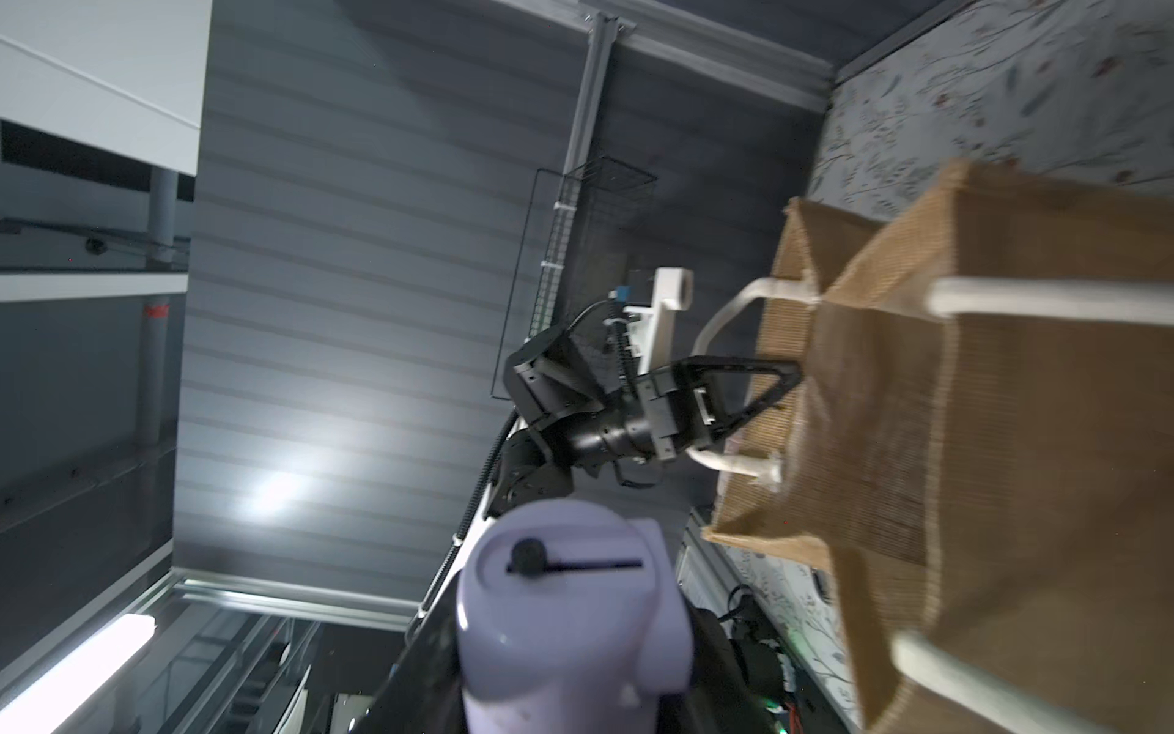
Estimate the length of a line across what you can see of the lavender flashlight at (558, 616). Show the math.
Actual span ≈ 3.8 cm
Endpoints: (454, 616), (690, 616)
Apparent span = 690 - 454 = 236 px
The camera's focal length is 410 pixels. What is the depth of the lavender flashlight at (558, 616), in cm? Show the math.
Distance from the camera = focal length * actual span / apparent span = 410 * 3.8 / 236 = 6.6 cm
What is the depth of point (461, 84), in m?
0.627
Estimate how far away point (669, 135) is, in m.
0.690
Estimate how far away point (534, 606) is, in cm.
6.4
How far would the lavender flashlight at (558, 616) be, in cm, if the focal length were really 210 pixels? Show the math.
Distance from the camera = focal length * actual span / apparent span = 210 * 3.8 / 236 = 3.4 cm
